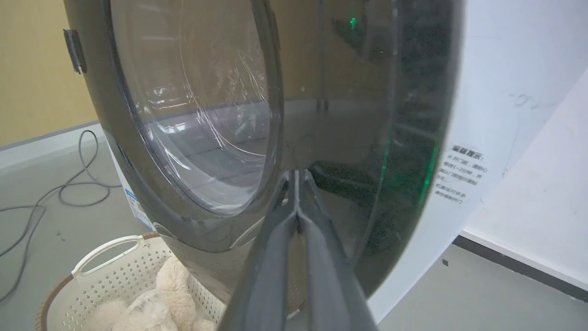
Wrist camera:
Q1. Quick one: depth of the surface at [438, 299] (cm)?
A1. 59.2

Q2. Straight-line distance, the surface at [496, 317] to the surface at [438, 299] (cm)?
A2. 16.0

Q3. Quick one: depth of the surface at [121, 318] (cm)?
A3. 37.1

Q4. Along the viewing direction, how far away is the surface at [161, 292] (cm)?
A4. 40.6

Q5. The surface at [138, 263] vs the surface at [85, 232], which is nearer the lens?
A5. surface at [138, 263]

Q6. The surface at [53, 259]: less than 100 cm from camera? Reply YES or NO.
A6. YES

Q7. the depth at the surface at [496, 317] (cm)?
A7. 56.8

